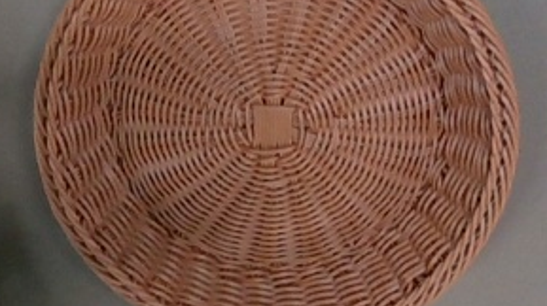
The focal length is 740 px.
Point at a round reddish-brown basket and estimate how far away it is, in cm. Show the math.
Pixel: (279, 121)
Edges: (36, 122), (517, 122)
Apparent size = 517 - 36 = 481 px
Actual size: about 28.6 cm
Depth = focal length * actual size / apparent size = 740 * 28.6 / 481 = 44.0 cm
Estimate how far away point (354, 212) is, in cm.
49.9
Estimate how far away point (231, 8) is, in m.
0.461
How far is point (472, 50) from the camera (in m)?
0.422
